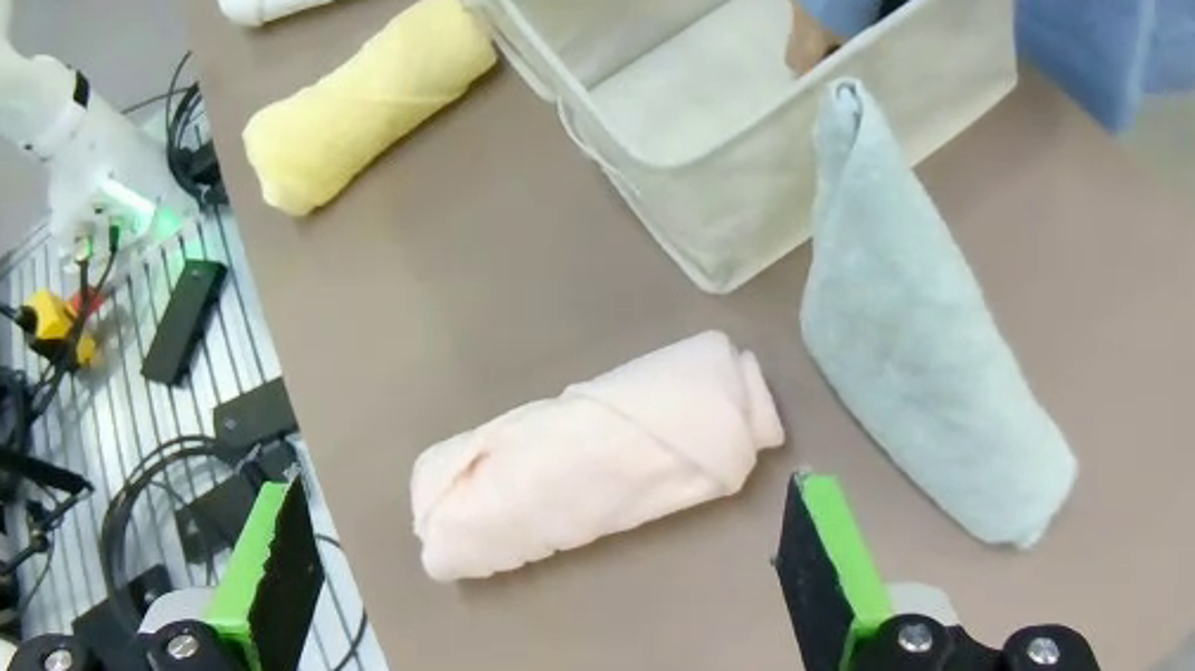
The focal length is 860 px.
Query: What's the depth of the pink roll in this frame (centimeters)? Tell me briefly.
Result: Depth: 44.3 cm.
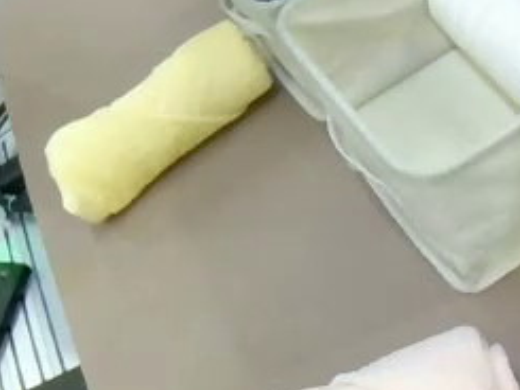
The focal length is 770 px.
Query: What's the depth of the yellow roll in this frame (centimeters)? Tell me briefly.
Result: Depth: 67.2 cm.
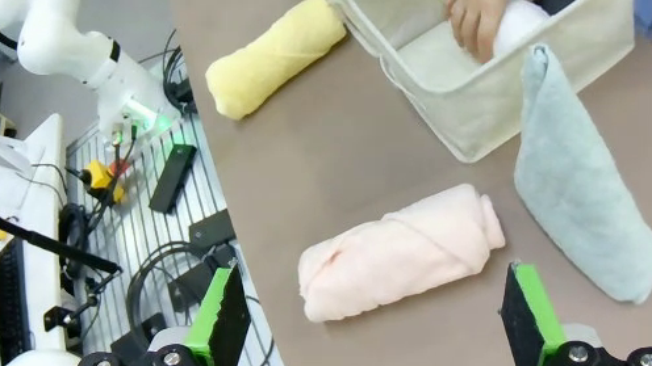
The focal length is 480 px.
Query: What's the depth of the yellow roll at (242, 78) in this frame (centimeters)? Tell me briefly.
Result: Depth: 67.2 cm.
